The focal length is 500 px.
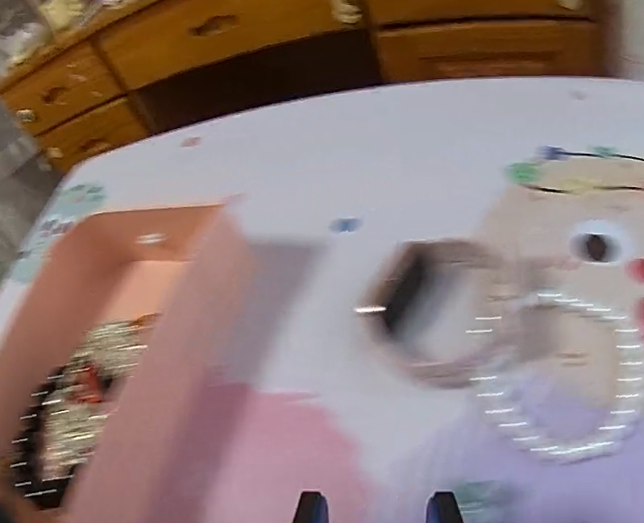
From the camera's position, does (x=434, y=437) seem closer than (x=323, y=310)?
Yes

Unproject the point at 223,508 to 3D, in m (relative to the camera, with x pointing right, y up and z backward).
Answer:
(-0.043, -0.099, -0.182)

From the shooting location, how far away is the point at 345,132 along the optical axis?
32.4cm

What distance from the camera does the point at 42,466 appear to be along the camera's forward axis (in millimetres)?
224

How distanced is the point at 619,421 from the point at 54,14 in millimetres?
1209

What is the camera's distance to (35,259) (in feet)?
1.260

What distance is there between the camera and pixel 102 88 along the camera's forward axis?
34.91 inches

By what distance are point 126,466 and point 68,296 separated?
0.468ft

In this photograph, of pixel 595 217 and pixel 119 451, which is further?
pixel 595 217

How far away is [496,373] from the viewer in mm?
178

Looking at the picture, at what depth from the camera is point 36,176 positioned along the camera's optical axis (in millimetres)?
1128

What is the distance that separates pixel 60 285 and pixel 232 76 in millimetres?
664

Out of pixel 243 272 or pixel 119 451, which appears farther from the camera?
pixel 243 272

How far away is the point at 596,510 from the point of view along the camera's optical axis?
0.436 ft

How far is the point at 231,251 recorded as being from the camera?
23.7 centimetres

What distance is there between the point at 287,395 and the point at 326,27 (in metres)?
0.669

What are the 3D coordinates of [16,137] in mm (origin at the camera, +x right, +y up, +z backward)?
(-774, 360, -1064)

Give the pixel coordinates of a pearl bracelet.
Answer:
(568, 379)
